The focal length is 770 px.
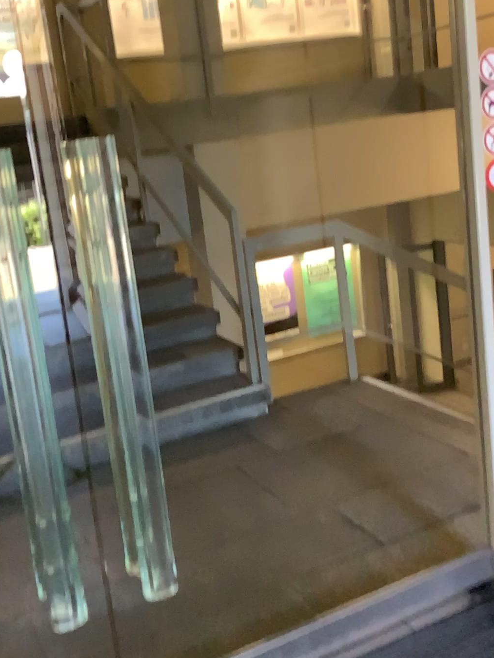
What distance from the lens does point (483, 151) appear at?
233cm

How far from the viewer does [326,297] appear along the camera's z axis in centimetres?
446

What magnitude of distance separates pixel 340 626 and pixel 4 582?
4.14 ft

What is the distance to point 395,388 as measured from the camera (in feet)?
14.4

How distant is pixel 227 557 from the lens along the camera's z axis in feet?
9.40

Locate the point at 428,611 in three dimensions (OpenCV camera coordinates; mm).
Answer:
(543, 846, 2429)

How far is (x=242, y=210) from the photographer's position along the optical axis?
406cm

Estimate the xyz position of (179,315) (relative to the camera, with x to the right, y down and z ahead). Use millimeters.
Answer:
(-404, -79, 4648)

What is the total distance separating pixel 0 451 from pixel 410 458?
1904 millimetres

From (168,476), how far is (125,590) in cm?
97

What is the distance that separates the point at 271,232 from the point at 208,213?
1.50 feet

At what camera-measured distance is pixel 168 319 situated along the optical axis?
4623 mm

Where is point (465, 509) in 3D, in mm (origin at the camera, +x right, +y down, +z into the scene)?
(820, 677, 3023)

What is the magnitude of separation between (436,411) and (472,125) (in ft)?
6.57

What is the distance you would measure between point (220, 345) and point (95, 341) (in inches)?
102

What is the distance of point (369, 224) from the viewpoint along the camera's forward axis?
4612 millimetres

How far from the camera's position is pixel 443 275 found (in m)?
3.63

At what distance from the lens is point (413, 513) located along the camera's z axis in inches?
119
